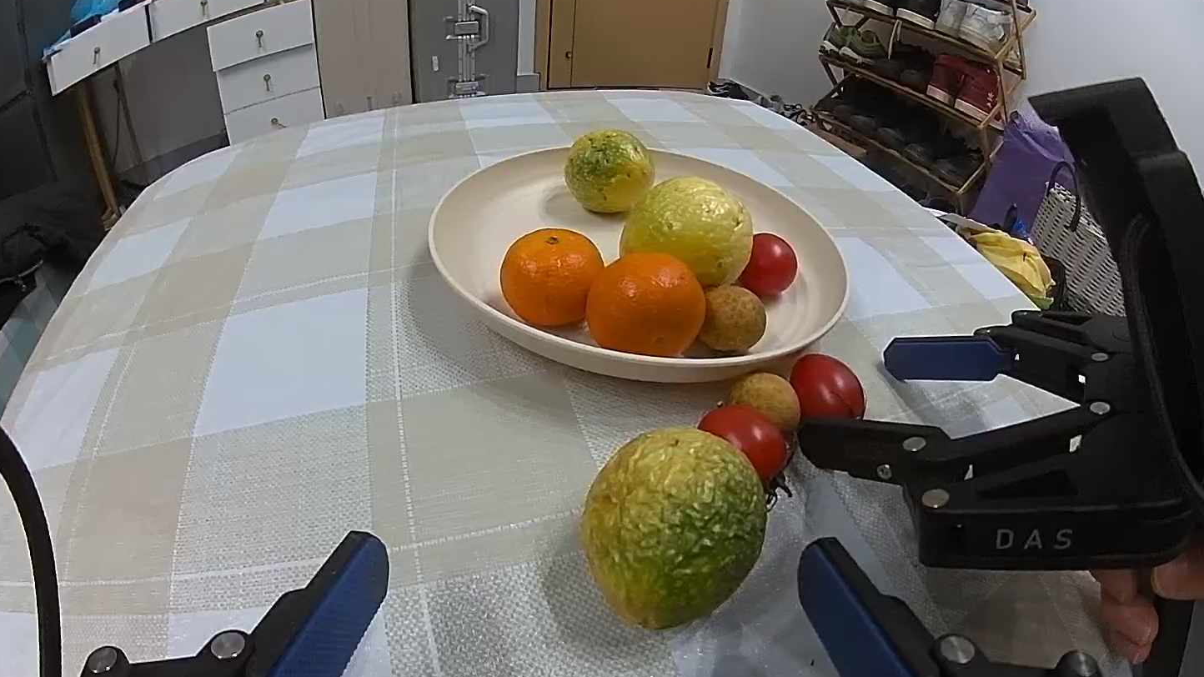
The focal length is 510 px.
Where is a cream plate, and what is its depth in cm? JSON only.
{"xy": [513, 197], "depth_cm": 32.7}
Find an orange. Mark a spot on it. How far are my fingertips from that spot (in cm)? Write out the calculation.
Where the fingertips would meet: pixel (589, 526), depth ≈ 13.1 cm
Orange: pixel (647, 303), depth ≈ 20.6 cm
Ahead = object depth - fingertip depth = 20.6 - 13.1 = 7.5 cm
Right of the fingertips ≈ 2.3 cm
Down from the fingertips ≈ -7.1 cm
Distance = sqrt(ahead^2 + right^2 + down^2) = sqrt(7.5^2 + 2.3^2 + (-7.1)^2) = 10.6 cm
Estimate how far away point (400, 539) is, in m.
0.166
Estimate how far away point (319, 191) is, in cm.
34.8
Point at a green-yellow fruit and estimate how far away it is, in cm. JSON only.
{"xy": [675, 509], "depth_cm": 12.8}
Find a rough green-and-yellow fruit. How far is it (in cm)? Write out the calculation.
Position in the image: (689, 220)
Edge pixels: (635, 206), (751, 250)
Size in the image = sqrt((751 - 635)^2 + (250 - 206)^2) = 124 px
Real size ≈ 6.0 cm
Depth = focal length * real size / size in the image = 510 * 6.0 / 124 = 24.7 cm
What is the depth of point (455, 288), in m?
0.213
